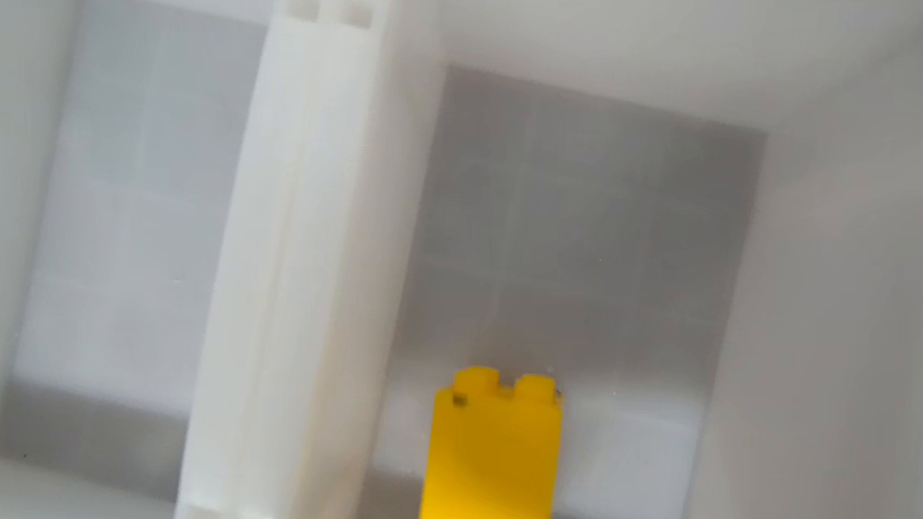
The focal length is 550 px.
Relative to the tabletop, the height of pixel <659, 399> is 0.0 centimeters.
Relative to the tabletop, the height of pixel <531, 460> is 3.7 centimeters.
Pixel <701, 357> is 0.0 centimeters above the tabletop.
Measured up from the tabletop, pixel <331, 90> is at 8.1 centimeters.
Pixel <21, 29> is 2.2 centimeters above the tabletop.
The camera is 17.4 centimeters above the tabletop.
